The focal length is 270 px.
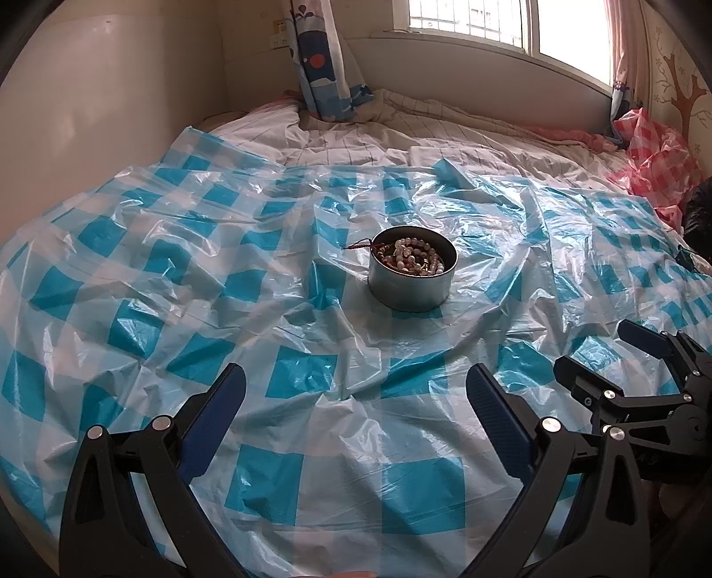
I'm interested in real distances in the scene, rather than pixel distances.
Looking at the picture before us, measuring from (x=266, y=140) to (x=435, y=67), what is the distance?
0.778 m

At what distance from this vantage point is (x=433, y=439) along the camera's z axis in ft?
0.562

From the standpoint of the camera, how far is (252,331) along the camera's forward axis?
256 mm

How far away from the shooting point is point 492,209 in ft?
1.455

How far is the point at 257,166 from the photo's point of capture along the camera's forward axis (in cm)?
55.7

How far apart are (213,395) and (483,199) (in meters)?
0.548

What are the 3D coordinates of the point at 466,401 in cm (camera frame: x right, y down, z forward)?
(9.0, 9.0, 19.5)

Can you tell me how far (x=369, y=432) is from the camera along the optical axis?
18.1 cm

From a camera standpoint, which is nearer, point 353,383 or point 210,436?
point 210,436

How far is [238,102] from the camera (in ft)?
3.027

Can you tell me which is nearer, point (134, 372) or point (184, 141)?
point (134, 372)

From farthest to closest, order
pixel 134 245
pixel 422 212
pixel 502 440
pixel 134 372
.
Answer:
pixel 422 212 > pixel 134 245 > pixel 134 372 > pixel 502 440

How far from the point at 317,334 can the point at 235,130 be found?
24.02 inches

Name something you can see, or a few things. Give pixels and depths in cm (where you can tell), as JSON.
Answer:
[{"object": "curtain", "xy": [320, 57], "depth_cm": 68.5}, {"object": "round metal tin", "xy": [410, 290], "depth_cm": 26.9}, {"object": "wall", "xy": [89, 110]}, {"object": "blue-and-white checked plastic sheet", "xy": [178, 284], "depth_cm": 27.7}, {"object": "red cord", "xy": [356, 245]}, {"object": "pink checked bag", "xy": [654, 155]}]

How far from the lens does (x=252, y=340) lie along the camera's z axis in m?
0.250

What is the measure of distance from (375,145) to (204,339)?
0.687 meters

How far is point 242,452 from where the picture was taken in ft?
0.552

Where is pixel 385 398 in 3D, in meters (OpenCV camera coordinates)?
(0.025, 0.087, 0.207)
